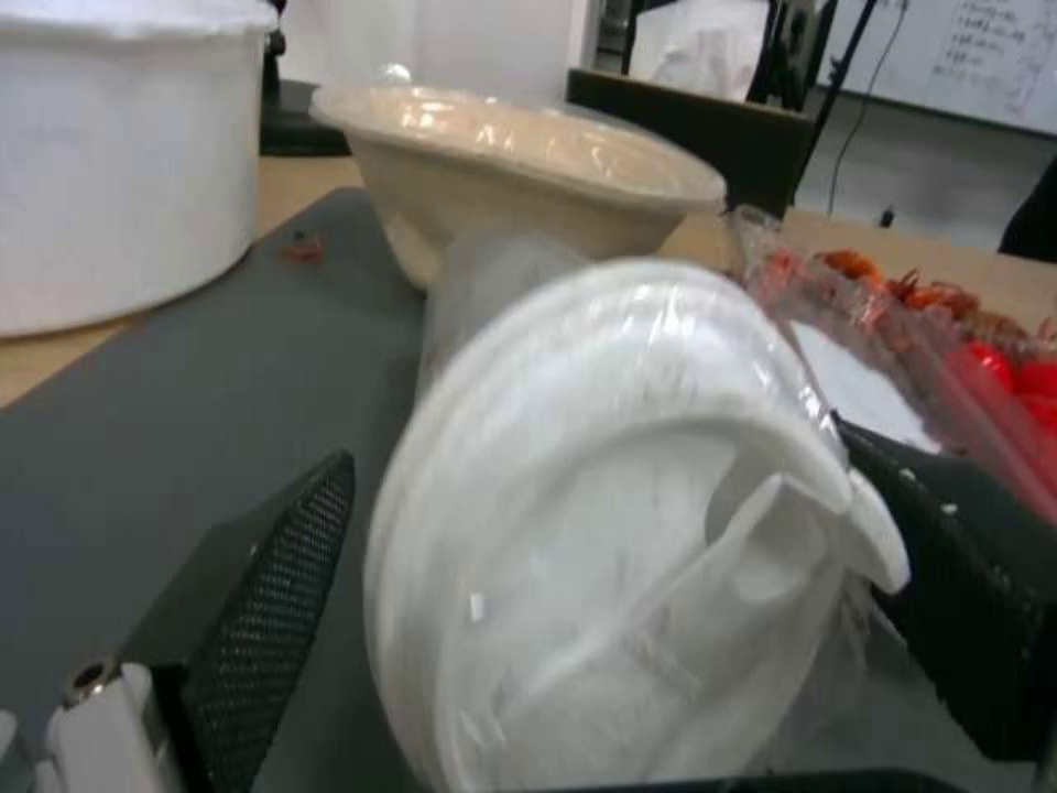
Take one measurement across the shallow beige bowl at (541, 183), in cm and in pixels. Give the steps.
Real size ~ 18.0 cm
Edges: (367, 187), (724, 180)
Size in pixels = sqrt((724 - 367)**2 + (187 - 180)**2) = 357 px
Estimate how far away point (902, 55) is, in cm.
206.3
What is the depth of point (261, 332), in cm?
24.0
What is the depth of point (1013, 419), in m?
0.211
